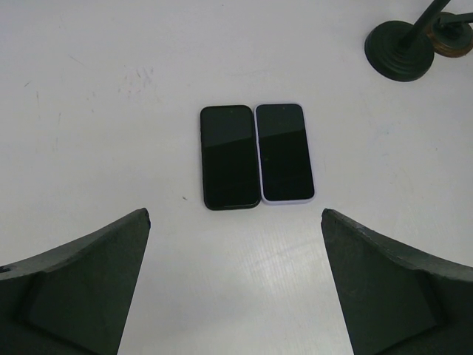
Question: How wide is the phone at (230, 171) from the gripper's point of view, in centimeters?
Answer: Roughly 7.4 cm

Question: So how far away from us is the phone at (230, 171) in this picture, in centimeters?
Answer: Roughly 38.9 cm

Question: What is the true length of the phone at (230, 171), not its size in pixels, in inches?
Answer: Roughly 5.9 in

